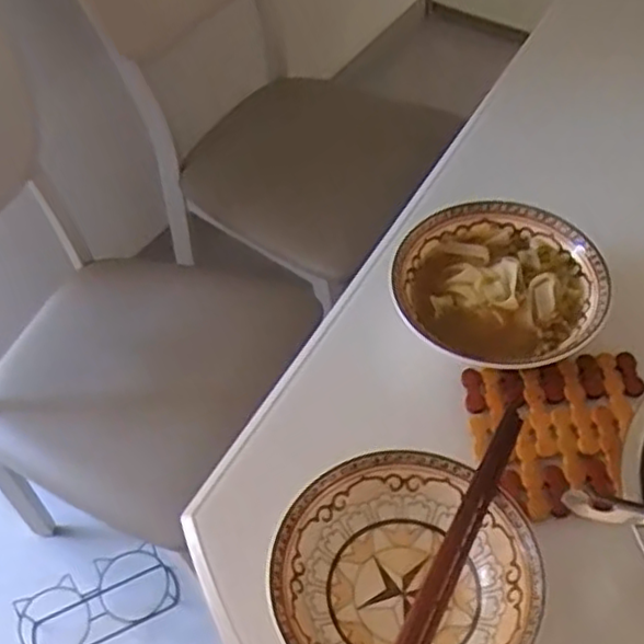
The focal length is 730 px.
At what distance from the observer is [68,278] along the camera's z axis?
3.800 feet

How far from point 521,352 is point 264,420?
8.73 inches

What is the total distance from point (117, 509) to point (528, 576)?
0.691m

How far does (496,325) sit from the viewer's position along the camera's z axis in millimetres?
616

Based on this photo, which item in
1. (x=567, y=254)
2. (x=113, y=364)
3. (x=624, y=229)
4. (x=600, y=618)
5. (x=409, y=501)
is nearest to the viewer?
(x=409, y=501)

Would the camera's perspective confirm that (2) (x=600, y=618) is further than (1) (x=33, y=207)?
No

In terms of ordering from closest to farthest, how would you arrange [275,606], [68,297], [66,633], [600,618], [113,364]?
1. [275,606]
2. [600,618]
3. [113,364]
4. [68,297]
5. [66,633]

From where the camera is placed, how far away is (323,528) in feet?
1.706

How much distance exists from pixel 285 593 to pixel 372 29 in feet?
7.232

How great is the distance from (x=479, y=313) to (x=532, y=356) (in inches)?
2.28

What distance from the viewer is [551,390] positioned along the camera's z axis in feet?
2.008

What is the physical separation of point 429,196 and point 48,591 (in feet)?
3.127

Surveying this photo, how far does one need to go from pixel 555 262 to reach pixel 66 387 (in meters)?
0.700

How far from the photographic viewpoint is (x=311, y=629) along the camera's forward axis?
1.566ft

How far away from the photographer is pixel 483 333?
2.010 feet

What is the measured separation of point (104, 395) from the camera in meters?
1.014

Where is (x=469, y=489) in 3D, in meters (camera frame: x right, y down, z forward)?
(0.103, 0.116, 0.502)

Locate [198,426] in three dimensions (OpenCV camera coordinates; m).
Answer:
(-0.173, 0.148, 1.023)

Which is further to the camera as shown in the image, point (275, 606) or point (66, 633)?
point (66, 633)

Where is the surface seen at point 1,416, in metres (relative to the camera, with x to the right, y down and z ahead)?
(-0.449, 0.133, 1.018)

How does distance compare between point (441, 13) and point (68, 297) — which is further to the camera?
point (441, 13)

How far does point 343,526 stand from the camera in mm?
528

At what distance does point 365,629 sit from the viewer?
19.61 inches
